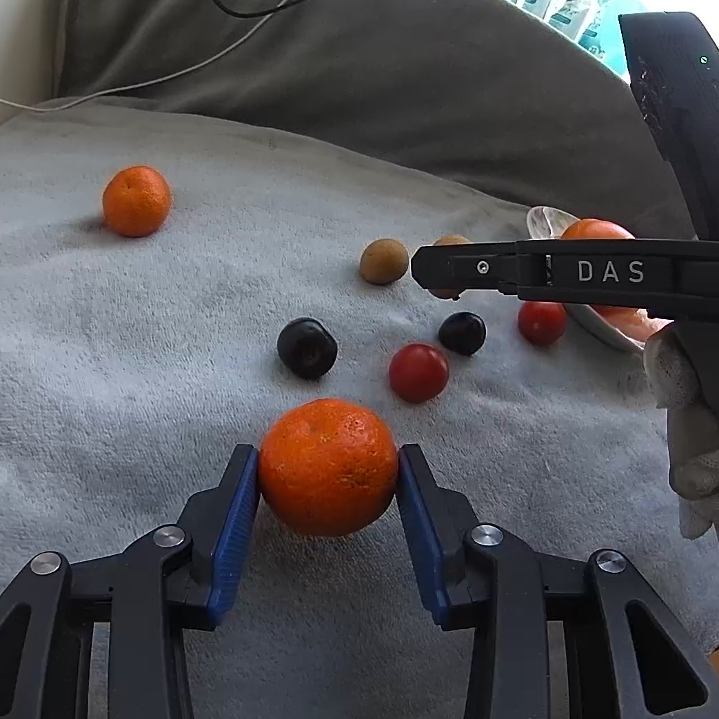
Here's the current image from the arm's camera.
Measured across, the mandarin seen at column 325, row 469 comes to 3.7 centimeters.
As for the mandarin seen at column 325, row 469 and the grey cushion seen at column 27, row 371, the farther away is the grey cushion.
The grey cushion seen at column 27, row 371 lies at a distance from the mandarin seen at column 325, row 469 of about 11.4 centimeters.
